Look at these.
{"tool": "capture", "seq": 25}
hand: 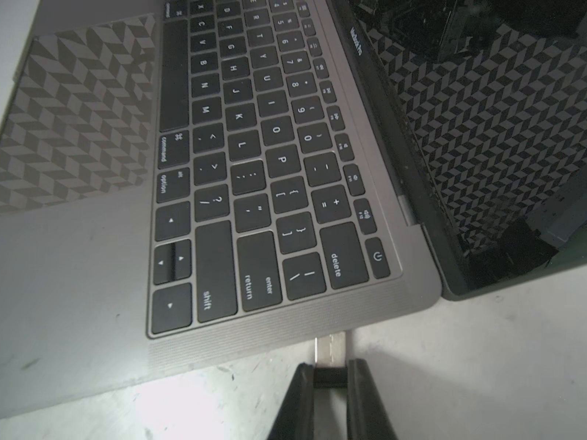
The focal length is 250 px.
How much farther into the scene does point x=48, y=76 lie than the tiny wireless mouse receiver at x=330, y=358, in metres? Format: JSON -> {"result_m": 0.056}
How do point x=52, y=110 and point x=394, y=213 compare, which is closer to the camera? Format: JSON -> {"result": "point x=394, y=213"}
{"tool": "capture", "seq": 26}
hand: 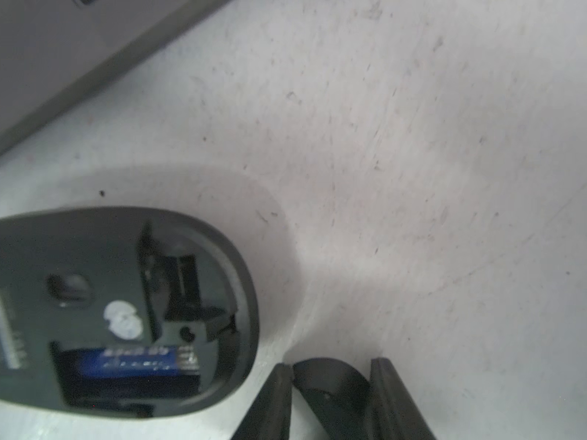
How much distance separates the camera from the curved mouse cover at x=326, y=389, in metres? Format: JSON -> {"result_m": 0.086}
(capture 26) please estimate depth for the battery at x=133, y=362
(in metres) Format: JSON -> {"result_m": 0.080}
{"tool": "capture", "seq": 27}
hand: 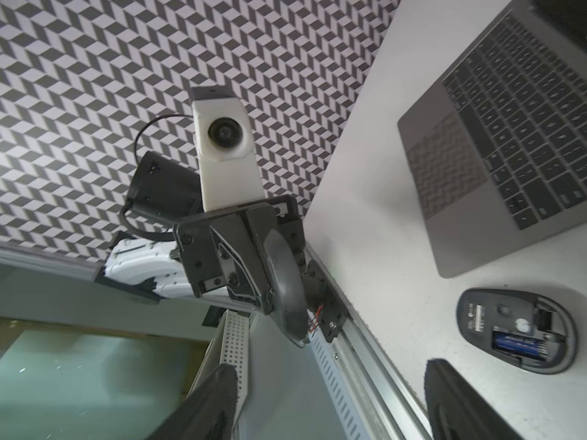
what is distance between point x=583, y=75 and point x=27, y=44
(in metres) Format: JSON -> {"result_m": 0.778}
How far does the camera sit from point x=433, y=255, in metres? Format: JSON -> {"result_m": 0.295}
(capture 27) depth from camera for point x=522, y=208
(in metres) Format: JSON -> {"result_m": 0.227}
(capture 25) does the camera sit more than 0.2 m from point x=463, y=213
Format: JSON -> {"result": false}
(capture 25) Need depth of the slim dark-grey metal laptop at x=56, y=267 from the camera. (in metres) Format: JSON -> {"result_m": 0.112}
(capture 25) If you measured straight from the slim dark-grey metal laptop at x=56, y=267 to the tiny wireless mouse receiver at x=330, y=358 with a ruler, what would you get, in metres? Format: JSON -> {"result_m": 0.123}
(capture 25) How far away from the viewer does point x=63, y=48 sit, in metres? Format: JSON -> {"result_m": 0.157}
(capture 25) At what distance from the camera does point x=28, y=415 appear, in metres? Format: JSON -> {"result_m": 0.098}
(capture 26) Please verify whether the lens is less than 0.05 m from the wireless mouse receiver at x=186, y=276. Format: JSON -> {"result": false}
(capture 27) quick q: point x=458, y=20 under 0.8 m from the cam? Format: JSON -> {"result": true}
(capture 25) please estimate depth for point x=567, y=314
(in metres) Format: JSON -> {"result_m": 0.095}
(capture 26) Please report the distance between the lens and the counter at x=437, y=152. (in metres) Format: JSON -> {"result_m": 0.087}
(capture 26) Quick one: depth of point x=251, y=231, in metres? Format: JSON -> {"result_m": 0.091}
